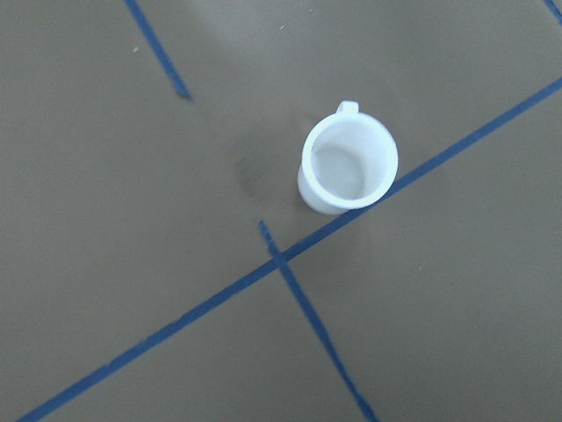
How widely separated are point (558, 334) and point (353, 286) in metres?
0.203

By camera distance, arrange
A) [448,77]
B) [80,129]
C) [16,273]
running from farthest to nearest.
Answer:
[448,77] > [80,129] > [16,273]

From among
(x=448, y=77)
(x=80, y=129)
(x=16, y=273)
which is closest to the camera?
(x=16, y=273)

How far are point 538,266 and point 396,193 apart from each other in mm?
155

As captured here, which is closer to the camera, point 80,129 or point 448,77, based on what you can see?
point 80,129

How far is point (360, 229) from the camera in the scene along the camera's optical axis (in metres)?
0.382

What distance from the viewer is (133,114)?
1.234ft

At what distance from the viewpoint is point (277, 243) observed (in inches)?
14.60

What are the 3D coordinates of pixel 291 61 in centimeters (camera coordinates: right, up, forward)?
(1.1, 14.9, 40.2)

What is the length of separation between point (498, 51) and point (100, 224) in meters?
0.431

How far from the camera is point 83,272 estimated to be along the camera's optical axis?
1.146ft

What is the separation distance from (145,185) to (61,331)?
5.56 inches

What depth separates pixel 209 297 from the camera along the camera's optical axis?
357 mm

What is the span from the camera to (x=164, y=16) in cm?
39.6

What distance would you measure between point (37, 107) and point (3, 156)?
5.2 cm

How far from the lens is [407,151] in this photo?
39.8cm

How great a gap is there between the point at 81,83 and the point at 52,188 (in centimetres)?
10.1

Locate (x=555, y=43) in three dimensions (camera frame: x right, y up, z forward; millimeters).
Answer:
(295, 182, 435)

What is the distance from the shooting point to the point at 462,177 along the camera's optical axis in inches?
15.72

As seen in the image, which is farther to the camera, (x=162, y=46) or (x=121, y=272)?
(x=162, y=46)

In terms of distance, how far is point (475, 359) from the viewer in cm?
37.3

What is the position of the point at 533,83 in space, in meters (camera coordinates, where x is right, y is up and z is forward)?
(0.264, 0.136, 0.425)

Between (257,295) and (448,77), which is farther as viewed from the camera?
(448,77)
